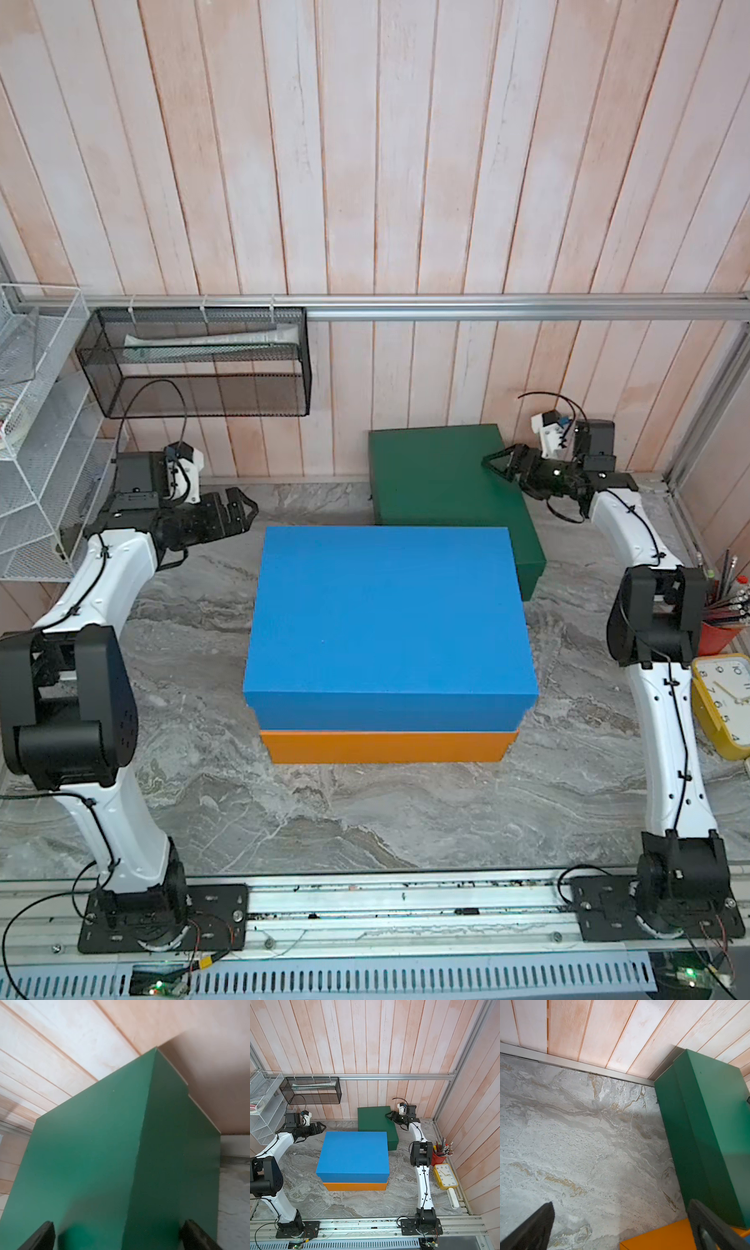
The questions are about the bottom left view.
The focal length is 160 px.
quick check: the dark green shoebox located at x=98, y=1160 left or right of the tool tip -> Left.
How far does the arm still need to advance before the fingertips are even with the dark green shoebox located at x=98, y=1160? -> 1.9 centimetres.
